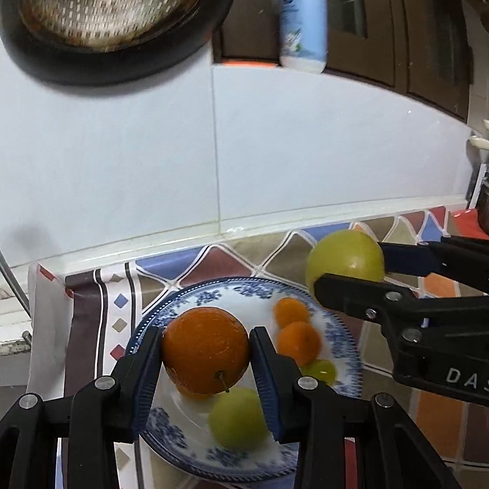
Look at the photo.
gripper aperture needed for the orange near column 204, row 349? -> approximately 1.4 inches
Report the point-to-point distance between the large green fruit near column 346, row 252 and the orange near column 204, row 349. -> approximately 3.5 inches
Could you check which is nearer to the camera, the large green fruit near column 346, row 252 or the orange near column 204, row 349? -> the orange
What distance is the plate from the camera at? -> approximately 6.8 inches
